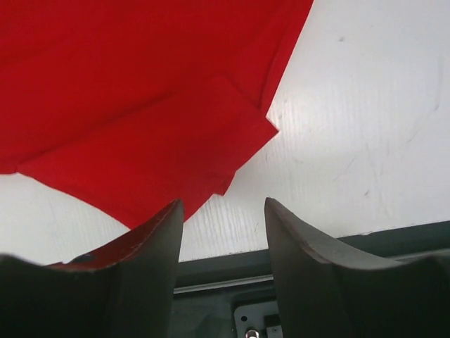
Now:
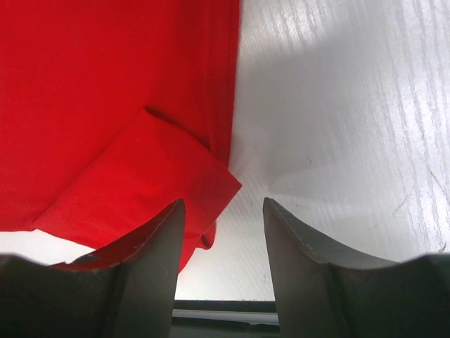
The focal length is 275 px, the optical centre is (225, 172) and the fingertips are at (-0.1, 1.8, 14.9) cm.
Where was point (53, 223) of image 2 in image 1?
[46, 171]
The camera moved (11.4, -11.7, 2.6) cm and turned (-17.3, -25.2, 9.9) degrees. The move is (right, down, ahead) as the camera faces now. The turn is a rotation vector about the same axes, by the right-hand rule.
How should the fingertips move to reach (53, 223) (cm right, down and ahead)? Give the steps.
Match in image 1: (46, 171)
Lens distortion: small
Without the rotation = (46, 171) rotated by (17.3, 25.2, -9.9) degrees = (180, 109)
Parallax in x = 180 - 53 = 127 px
Pixels from centre = 180 - 225 = -45 px
Depth = (focal length * move right - pixels from centre * move ahead) / parallax = (275 * 11.4 - (-45) * 2.6) / 127 = (3135 - (-117)) / 127 = 3252 / 127 = 25.6 cm
Right of the camera ~ -16.2 cm
Down from the camera ~ 4.8 cm
From the fingertips = (right, down, depth) - fingertips = (-16.2, 4.8, 25.6) - (-0.1, 1.8, 14.9) = (-16.1, 3.0, 10.7) cm
Would closing now pinch that exact spot? no
